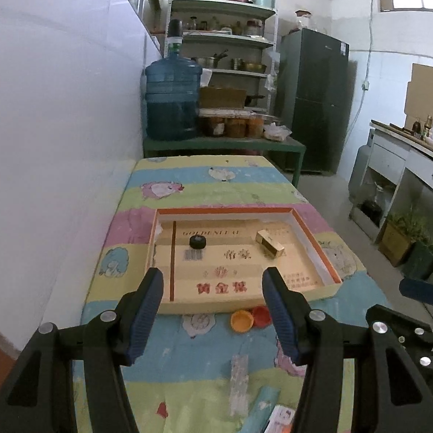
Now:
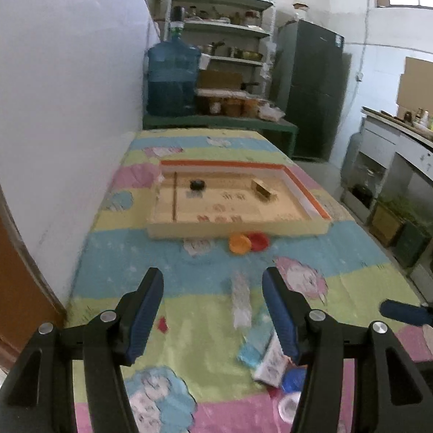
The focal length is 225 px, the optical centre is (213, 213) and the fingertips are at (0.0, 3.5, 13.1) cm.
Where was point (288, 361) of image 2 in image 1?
out of view
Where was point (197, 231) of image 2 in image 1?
[196, 309]
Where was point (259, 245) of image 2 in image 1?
[261, 320]
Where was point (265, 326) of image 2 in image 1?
[261, 412]
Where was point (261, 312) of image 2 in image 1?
[259, 397]
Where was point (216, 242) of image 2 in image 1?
[217, 318]
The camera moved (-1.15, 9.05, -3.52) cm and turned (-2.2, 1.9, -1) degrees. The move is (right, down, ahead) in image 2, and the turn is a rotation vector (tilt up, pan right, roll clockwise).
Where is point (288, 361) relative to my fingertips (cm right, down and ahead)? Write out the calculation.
In image 1: out of view, so can't triangulate
Depth ~ 17.5 cm
Right of the camera ~ 7.3 cm
Down from the camera ~ 14.5 cm
Offset = (right, down, depth) - fingertips = (7.3, 14.5, 17.5) - (0.0, 3.5, 13.1) = (7.3, 11.0, 4.4) cm
Between the fingers? no
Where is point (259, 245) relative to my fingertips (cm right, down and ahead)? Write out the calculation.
In image 1: (261, 320)
Lens distortion: too large to triangulate
Depth ~ 31.8 cm
Right of the camera ~ 6.6 cm
Down from the camera ~ 4.7 cm
Offset = (right, down, depth) - fingertips = (6.6, 4.7, 31.8) - (0.0, 3.5, 13.1) = (6.6, 1.2, 18.7) cm
Between the fingers? no
